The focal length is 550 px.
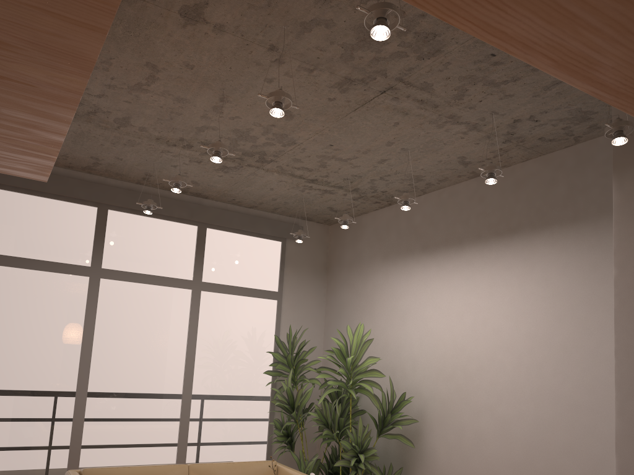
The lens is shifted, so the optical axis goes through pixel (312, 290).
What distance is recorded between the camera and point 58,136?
7.75 feet

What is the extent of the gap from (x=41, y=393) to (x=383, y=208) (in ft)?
12.5

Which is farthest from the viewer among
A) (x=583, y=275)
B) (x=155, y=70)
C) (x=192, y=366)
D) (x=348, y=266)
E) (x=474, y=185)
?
(x=348, y=266)

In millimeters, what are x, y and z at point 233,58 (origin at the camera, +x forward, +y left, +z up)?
(3098, 449, 1317)

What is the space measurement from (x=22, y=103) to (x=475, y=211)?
3.64 meters

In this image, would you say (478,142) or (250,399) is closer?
(478,142)

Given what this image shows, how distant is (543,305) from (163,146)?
3246 mm

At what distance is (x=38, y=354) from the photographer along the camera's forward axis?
4.97m

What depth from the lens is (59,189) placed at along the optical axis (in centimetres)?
514

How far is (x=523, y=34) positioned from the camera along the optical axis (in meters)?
1.73

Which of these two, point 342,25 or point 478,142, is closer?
point 342,25

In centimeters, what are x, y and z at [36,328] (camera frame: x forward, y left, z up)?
(498, 252, -35)

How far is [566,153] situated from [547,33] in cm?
257

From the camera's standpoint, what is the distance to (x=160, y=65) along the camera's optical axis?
322cm

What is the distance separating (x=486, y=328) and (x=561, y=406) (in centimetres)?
88

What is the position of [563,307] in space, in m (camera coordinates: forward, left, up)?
(3.89, -1.78, -0.12)

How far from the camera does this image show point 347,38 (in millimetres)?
2835

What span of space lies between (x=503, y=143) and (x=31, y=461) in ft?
15.7

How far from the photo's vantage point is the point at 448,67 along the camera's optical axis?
120 inches

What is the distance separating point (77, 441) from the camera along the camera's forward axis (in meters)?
5.08

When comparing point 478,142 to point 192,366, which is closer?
point 478,142

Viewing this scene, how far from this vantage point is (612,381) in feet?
11.6

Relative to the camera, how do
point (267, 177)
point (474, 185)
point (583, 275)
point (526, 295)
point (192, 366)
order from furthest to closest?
point (192, 366) → point (267, 177) → point (474, 185) → point (526, 295) → point (583, 275)
